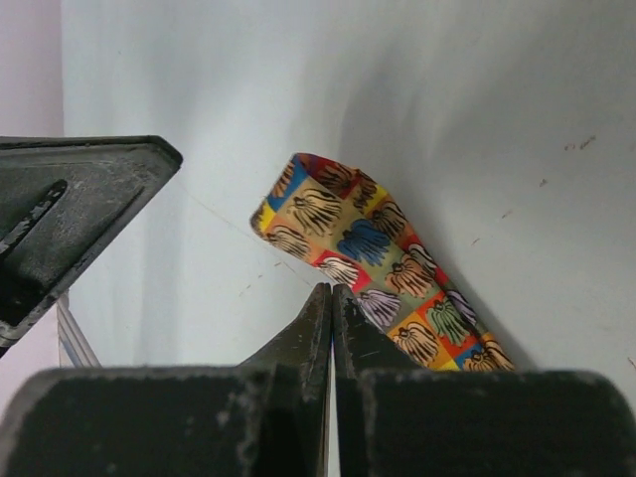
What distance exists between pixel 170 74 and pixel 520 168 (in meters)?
0.239

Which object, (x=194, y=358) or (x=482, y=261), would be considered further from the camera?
(x=194, y=358)

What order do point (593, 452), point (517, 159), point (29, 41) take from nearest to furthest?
point (593, 452) < point (517, 159) < point (29, 41)

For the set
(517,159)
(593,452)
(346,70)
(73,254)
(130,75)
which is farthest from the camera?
(130,75)

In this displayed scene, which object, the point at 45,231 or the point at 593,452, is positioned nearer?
the point at 593,452

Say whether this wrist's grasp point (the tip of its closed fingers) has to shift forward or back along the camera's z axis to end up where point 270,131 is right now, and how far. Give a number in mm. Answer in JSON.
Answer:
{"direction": "forward", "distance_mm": 73}

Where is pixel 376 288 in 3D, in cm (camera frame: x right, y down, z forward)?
(2.3, 1.9, 16.5)

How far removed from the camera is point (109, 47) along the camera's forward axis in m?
0.349

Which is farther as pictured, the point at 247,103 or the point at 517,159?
the point at 247,103

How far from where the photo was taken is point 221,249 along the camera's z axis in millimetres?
276

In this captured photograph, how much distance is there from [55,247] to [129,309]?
0.280 metres

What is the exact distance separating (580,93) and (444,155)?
4.7 cm

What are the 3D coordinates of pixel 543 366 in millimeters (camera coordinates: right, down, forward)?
(75, 43, 140)

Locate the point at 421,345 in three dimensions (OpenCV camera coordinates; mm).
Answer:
(41, 42, 165)

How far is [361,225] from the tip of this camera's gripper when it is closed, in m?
0.027

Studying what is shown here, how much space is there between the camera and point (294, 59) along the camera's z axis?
201 mm

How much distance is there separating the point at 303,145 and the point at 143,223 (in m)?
0.207

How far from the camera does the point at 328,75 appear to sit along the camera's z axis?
187mm

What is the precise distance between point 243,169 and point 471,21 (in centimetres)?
14.4

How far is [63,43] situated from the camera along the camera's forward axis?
0.429 m

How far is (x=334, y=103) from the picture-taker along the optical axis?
187 millimetres

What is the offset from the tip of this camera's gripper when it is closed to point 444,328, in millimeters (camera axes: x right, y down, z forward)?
(43, 16, 9)

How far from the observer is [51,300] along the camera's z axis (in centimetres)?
15.8

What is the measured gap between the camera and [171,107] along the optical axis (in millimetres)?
293

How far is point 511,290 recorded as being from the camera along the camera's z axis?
0.143 metres

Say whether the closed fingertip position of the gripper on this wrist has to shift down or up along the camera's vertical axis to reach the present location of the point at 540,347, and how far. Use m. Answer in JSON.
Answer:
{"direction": "down", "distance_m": 0.018}
